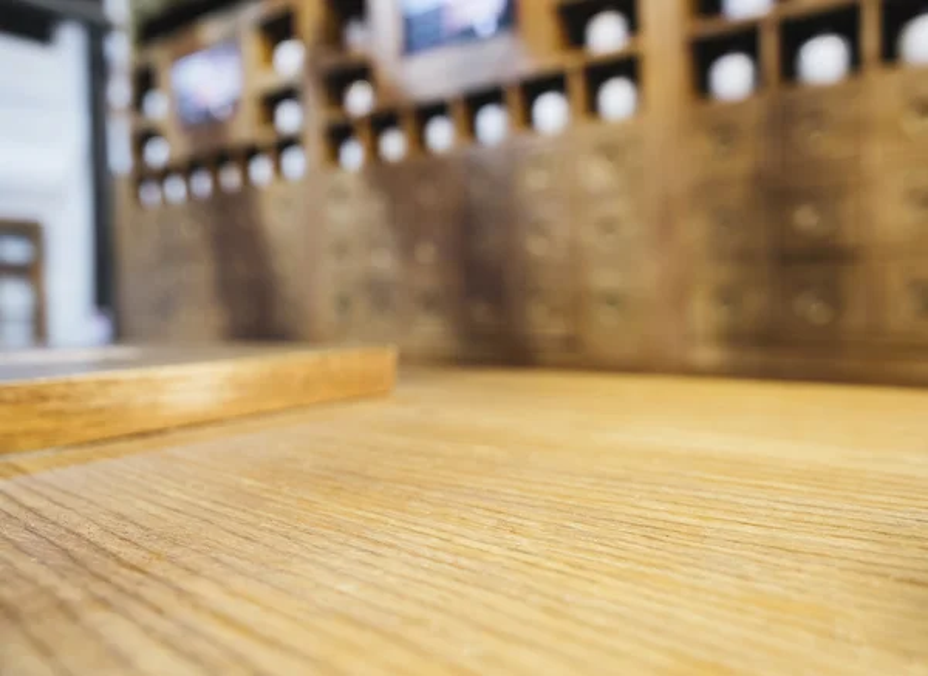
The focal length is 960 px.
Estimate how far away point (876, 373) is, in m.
2.277
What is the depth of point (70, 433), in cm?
162.6
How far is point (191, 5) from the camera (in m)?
3.843
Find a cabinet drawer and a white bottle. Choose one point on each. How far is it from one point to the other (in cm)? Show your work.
Cabinet drawer: pixel (822, 300), depth ≈ 233.6 cm
White bottle: pixel (823, 59), depth ≈ 237.0 cm
Gap across the image ≈ 59.9 cm
Depth gap = 237.0 - 233.6 = 3.4 cm
Distance = sqrt(gap across the image^2 + depth gap^2) = sqrt(59.9^2 + 3.4^2) = 60.0 cm
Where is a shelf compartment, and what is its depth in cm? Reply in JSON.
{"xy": [721, 48], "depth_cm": 258.0}
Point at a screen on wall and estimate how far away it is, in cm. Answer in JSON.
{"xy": [208, 84], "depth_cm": 358.8}
